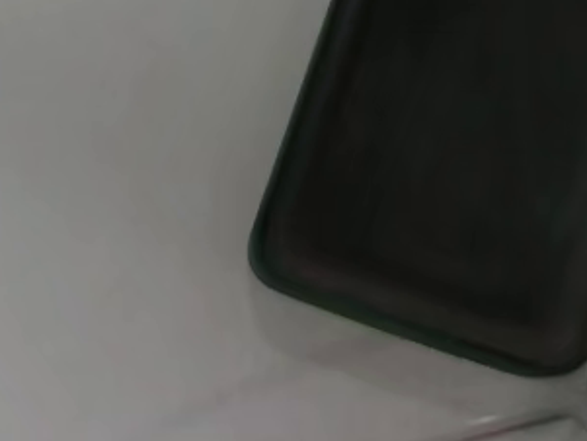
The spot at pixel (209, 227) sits 0.24 metres from the camera.
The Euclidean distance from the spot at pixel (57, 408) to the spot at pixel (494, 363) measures 0.08 metres.
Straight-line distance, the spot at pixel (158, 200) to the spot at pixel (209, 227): 0.01 metres.
